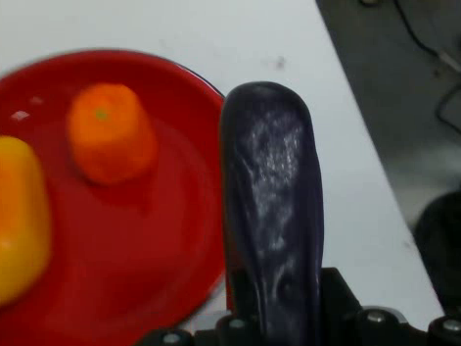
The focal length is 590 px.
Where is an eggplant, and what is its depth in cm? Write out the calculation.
Position in the image: (269, 161)
Edge pixels: (225, 243), (323, 235)
Span in the image = √((323 - 225)² + (243 - 235)²) = 98 px
Real span ≈ 3.0 cm
Distance from the camera = focal length · real span / span in the image = 590 · 3.0 / 98 = 18.1 cm
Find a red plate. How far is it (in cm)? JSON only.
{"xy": [136, 264], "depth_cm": 41.4}
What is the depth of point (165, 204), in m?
0.43
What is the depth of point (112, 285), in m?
0.41
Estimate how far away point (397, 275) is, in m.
0.40
